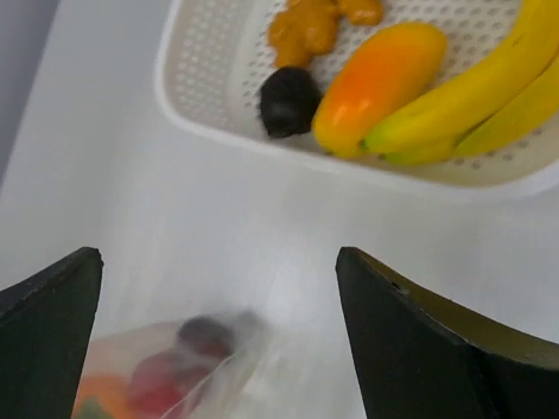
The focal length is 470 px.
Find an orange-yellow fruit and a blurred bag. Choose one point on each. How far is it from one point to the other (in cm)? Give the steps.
Orange-yellow fruit: at (379, 83), depth: about 33.5 cm
Blurred bag: at (171, 392), depth: about 39.8 cm
Offset in the image plane: about 29.6 cm
Depth offset = 39.8 - 33.5 = 6.3 cm
Distance = sqrt(offset in the image plane^2 + depth offset^2) = sqrt(29.6^2 + 6.3^2) = 30.3 cm
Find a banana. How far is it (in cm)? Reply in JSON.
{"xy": [515, 71], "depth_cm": 27.0}
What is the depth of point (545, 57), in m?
0.267
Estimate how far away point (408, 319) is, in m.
0.092
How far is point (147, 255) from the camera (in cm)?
51.4
